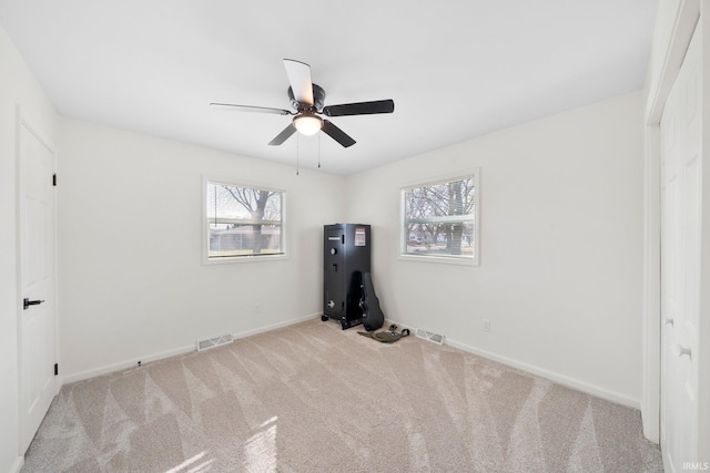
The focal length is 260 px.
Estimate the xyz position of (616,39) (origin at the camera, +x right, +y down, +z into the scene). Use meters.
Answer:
(1.45, -1.09, 1.46)

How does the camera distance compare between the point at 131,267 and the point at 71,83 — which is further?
the point at 131,267

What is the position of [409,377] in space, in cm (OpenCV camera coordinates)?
(51, 131, 245)

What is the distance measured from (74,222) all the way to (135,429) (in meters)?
1.89

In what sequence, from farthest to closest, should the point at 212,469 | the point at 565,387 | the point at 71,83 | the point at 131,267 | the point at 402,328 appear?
the point at 402,328, the point at 131,267, the point at 565,387, the point at 71,83, the point at 212,469

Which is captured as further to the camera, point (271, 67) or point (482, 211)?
point (482, 211)

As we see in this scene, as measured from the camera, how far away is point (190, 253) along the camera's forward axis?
3.05 m

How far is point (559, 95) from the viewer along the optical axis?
6.73 feet

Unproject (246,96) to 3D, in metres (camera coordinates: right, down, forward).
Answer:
(-0.84, -1.08, 2.04)

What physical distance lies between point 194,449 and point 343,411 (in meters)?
0.97

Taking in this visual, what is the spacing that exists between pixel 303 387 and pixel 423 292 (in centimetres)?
188

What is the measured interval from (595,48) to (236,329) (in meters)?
4.15

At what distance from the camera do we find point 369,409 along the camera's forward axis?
6.58 feet

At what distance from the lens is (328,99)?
2.08m

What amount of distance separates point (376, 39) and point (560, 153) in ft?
6.41

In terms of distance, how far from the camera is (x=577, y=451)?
1.60 metres

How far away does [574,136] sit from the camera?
226cm

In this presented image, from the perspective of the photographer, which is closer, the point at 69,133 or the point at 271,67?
the point at 271,67

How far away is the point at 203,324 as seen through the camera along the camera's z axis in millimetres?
3131

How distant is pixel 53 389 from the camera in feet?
7.02

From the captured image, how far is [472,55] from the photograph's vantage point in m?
1.60

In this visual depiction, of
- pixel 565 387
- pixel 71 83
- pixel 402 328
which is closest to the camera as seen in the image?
pixel 71 83

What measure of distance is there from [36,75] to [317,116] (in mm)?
1905
